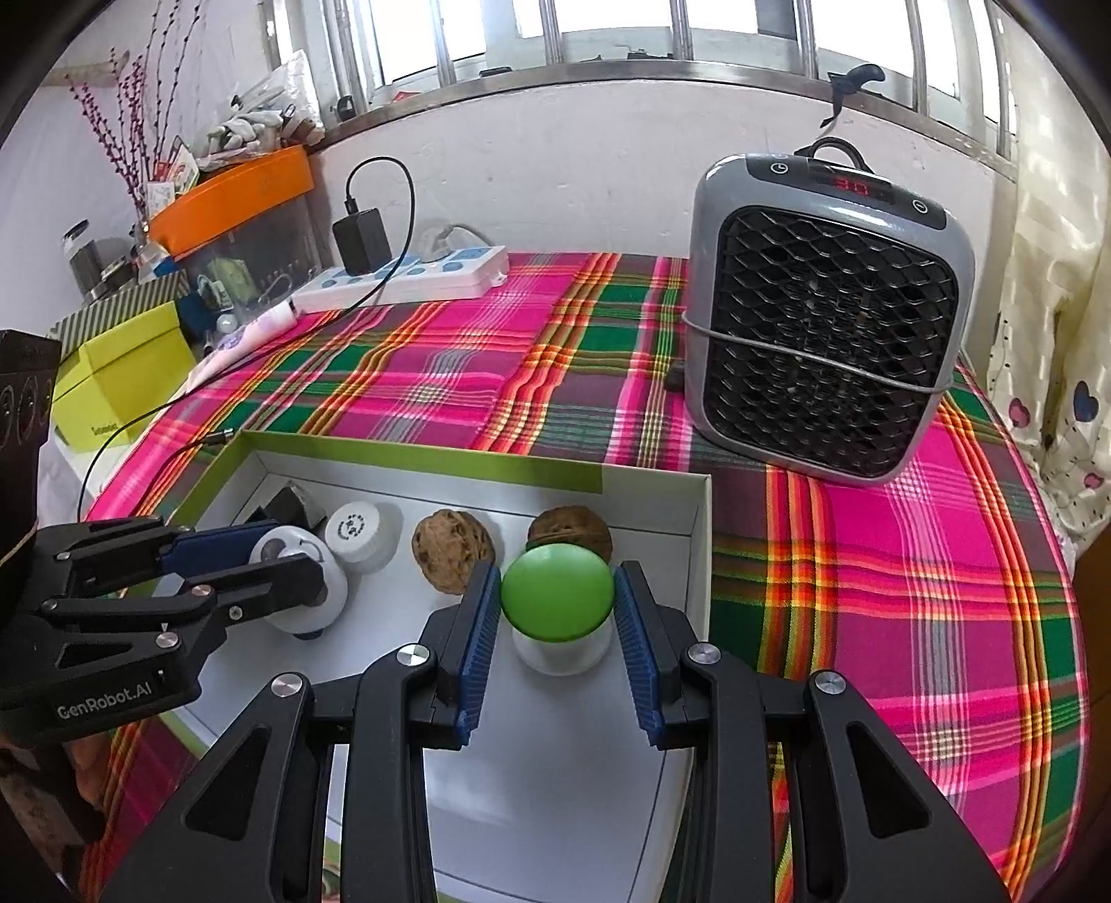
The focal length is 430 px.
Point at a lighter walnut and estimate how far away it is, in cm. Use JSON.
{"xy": [453, 549], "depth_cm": 14.1}
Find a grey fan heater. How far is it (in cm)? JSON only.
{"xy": [827, 334], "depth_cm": 12.4}
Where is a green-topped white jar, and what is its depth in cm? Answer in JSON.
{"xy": [557, 612], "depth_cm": 11.5}
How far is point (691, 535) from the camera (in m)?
0.155
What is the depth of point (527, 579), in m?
0.121
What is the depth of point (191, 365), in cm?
37.9
